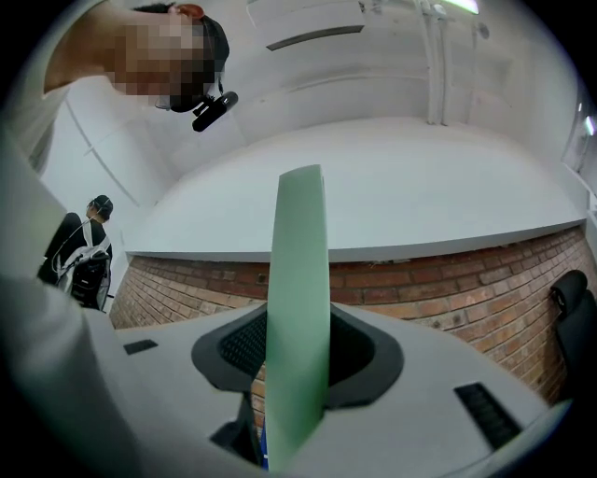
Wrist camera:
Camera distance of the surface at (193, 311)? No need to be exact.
It's about 56 centimetres away.
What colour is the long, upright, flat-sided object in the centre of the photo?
The object is pale green.
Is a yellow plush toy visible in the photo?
No, none is visible.
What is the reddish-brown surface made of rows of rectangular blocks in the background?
A brick wall
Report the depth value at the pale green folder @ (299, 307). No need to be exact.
Roughly 9 centimetres from the viewpoint.
